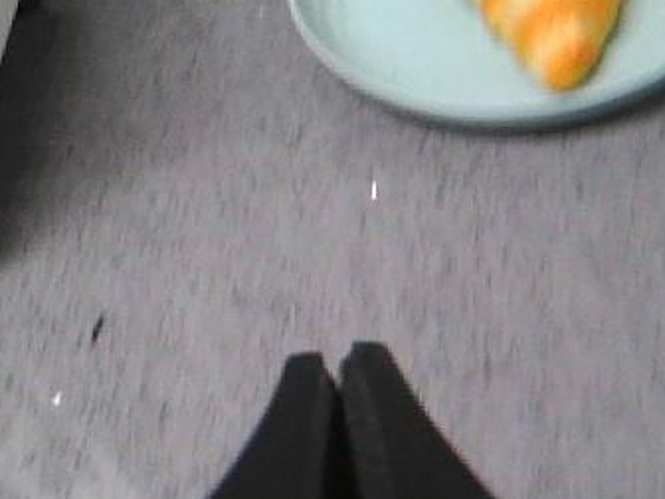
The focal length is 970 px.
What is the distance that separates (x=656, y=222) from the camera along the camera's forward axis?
1.111 feet

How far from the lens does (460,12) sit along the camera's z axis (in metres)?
0.413

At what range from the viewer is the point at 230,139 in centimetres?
40.5

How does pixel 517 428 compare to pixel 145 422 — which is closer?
pixel 517 428

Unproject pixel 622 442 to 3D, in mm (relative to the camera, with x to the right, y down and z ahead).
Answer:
(87, 57, 298)

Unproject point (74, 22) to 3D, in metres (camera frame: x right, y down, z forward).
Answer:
(-0.128, -0.112, 0.473)

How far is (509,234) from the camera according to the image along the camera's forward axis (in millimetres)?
349

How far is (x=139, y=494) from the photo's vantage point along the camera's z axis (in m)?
0.321

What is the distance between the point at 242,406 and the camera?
331mm

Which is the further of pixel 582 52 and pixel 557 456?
pixel 582 52

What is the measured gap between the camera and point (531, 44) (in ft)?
1.206

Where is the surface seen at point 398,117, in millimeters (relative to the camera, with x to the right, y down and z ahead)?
(27, -54, 392)

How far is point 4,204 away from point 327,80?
14.5 centimetres

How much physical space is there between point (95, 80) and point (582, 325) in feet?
0.818

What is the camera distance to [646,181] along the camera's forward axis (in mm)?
349

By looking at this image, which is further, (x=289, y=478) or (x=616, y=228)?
(x=616, y=228)

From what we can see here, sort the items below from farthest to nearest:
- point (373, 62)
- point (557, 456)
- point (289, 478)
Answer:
1. point (373, 62)
2. point (557, 456)
3. point (289, 478)

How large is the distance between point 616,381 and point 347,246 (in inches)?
4.20

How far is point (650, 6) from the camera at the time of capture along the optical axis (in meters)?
0.389

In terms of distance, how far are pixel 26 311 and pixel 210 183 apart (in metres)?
0.085

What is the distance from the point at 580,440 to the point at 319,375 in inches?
8.44

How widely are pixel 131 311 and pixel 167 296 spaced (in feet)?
0.046

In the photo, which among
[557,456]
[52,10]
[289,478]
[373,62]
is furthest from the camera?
[52,10]
